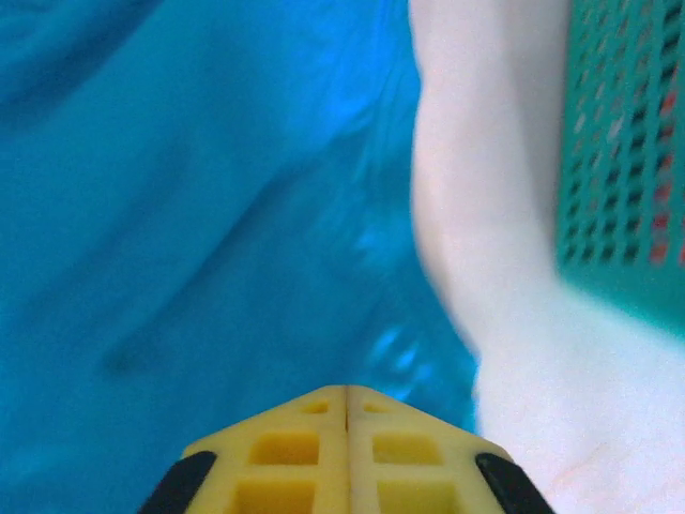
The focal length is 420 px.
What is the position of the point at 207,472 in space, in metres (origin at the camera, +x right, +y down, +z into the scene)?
(-0.019, 0.030, 0.058)

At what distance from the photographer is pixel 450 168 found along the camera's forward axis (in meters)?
0.21

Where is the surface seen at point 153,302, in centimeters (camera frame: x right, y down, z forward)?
(-7.8, 1.9, 17.5)

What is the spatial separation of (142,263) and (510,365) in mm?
184

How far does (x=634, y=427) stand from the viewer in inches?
9.34

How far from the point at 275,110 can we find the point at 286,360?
0.367 ft

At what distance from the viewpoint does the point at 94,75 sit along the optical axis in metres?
0.17

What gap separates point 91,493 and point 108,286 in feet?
0.27

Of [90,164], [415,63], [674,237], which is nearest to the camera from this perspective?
[674,237]

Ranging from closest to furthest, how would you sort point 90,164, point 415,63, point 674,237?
point 674,237 < point 90,164 < point 415,63

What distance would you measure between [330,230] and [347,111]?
2.21 inches

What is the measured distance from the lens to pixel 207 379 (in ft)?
0.59

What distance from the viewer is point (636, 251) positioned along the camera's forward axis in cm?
15.7

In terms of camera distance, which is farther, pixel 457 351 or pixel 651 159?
pixel 457 351

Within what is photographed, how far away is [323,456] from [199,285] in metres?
0.13

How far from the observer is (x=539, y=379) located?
0.729 ft

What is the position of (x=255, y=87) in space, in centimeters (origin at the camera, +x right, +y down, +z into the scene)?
(-3.8, -7.5, 18.6)

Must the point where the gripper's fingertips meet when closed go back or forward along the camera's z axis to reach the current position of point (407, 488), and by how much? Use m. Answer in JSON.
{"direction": "back", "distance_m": 0.035}

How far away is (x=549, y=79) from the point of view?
0.729 ft

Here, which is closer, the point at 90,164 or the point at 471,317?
the point at 90,164

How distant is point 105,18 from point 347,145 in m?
0.11

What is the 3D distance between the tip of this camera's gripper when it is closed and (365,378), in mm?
106

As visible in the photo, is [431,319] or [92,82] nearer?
[92,82]

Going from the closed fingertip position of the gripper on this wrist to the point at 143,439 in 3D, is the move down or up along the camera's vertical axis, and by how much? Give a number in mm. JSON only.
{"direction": "down", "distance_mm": 42}

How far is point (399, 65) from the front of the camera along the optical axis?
202 millimetres

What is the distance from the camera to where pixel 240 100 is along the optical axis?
0.604ft

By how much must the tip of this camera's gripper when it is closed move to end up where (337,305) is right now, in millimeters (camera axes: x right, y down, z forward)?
(-3, -11, 100)
